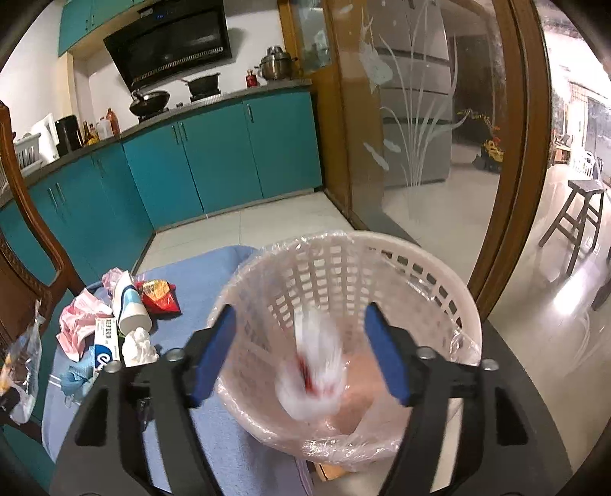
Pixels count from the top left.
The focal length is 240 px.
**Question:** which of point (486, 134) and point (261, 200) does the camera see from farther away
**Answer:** Point (261, 200) is further.

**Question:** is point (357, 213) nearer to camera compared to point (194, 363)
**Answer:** No.

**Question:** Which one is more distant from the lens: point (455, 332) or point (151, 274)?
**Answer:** Farther: point (151, 274)

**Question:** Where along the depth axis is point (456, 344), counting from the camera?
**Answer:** It's 17.1 cm away.

